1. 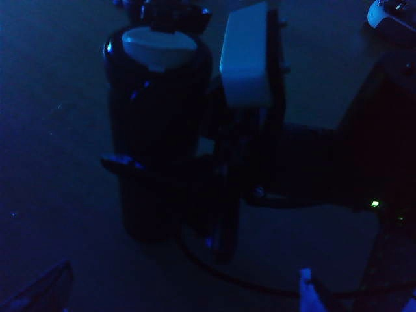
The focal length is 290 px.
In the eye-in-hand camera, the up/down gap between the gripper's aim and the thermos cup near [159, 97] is 0.028 meters up.
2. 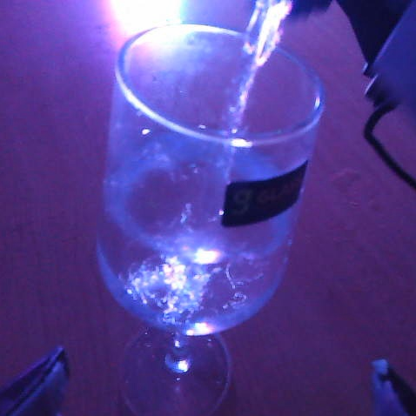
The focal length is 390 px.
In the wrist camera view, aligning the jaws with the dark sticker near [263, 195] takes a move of 0.011 meters to the right and 0.032 meters up.
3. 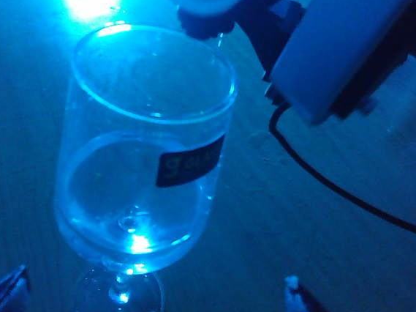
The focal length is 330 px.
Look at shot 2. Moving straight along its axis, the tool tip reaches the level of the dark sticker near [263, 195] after 0.028 meters.
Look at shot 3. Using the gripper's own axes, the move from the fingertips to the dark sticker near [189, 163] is 0.009 meters to the right, 0.023 meters up and 0.028 meters forward.
